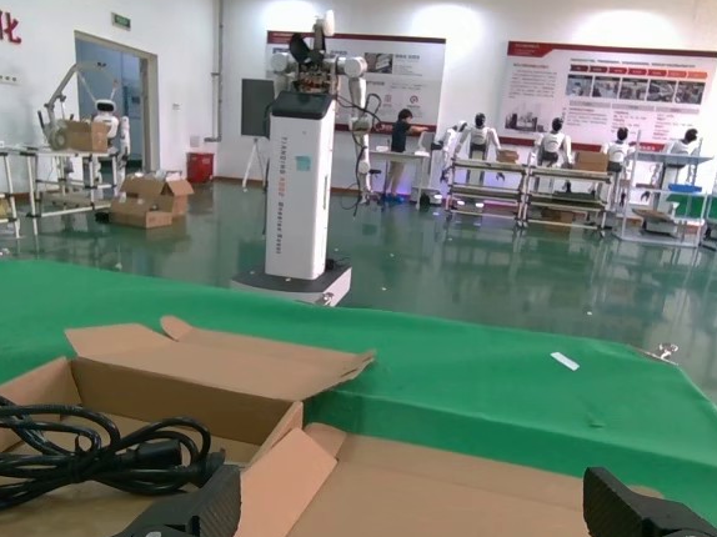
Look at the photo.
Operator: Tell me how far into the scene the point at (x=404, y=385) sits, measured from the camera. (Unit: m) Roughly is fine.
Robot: 0.57 m
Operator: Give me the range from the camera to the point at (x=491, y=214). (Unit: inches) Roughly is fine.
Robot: 237 in
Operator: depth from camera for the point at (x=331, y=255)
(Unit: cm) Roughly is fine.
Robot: 403 cm
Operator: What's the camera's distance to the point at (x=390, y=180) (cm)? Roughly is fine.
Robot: 631 cm
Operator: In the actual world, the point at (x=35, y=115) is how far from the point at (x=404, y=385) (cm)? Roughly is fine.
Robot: 572 cm
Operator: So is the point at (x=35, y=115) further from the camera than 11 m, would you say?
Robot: No
